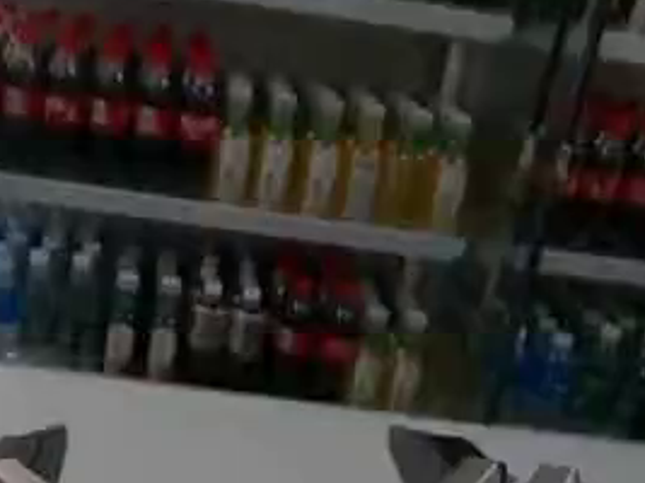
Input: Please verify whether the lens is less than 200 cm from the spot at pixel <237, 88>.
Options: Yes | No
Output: Yes
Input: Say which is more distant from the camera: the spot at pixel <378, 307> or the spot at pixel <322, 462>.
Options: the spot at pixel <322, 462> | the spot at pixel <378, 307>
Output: the spot at pixel <378, 307>
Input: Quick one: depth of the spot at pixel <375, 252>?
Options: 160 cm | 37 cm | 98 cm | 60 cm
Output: 160 cm
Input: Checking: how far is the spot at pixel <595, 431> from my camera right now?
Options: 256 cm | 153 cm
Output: 153 cm
